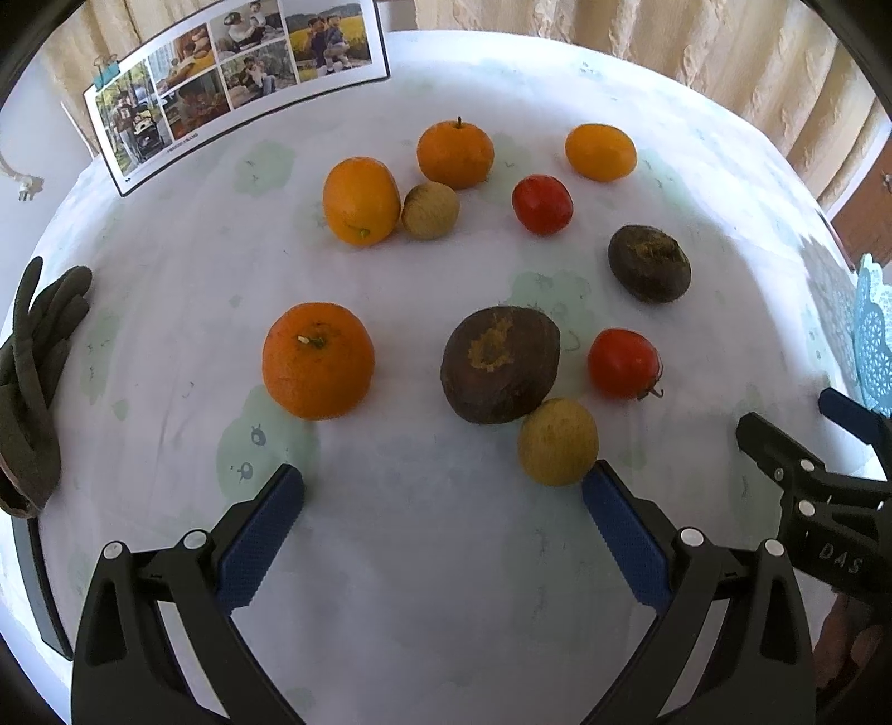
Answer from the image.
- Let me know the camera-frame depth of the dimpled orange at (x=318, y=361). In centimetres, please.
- Looks like 9.5 centimetres.
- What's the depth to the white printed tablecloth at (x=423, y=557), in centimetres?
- 10.2 centimetres or so.
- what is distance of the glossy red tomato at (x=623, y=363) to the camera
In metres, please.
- The camera is 0.105 metres from the glossy red tomato at (x=623, y=363).
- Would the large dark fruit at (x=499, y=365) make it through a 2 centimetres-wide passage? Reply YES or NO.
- NO.
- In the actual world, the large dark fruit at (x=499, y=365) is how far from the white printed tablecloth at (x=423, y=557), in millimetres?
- roughly 68 millimetres
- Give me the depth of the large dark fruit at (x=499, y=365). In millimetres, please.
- It's about 101 millimetres away.
